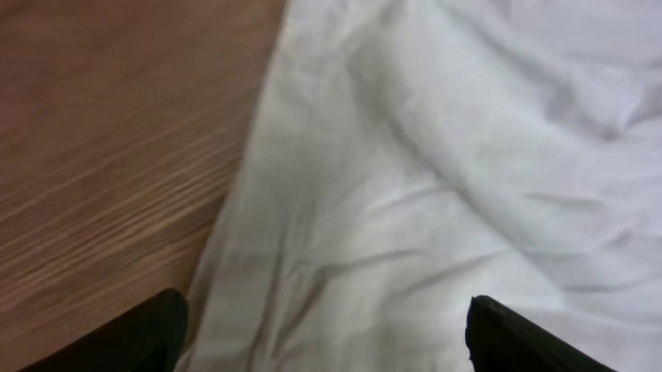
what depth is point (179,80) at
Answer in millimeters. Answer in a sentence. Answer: Point (179,80) has a depth from the camera of 190 mm.
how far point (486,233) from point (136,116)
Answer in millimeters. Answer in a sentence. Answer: Taking depth into account, point (486,233) and point (136,116) are 199 mm apart.
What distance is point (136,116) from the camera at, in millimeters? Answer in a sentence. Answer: The range from the camera to point (136,116) is 189 mm.
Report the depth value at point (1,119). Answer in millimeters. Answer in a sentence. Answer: Relative to the camera, point (1,119) sits at a depth of 188 mm.
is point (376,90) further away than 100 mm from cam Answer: yes
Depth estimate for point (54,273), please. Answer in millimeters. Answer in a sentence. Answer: The scene depth at point (54,273) is 182 mm.
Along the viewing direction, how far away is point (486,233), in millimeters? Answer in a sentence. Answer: Point (486,233) appears at a camera distance of 187 mm.
